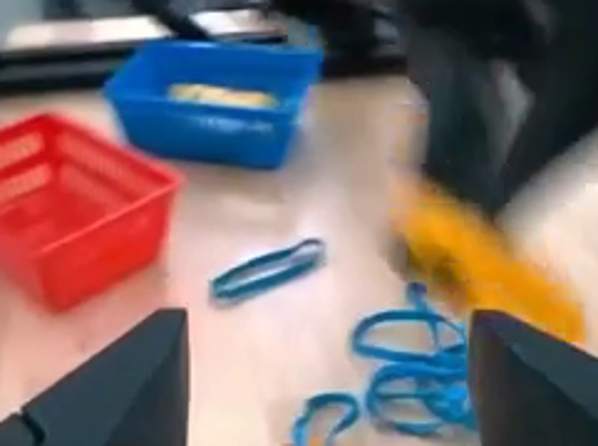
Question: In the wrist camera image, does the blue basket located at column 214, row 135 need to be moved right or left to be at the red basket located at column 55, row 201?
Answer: left

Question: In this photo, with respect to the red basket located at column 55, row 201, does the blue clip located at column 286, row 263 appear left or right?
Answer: right

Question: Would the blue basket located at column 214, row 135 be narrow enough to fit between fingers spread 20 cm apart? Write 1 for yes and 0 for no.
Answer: 1

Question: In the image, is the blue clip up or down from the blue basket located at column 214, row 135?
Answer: down

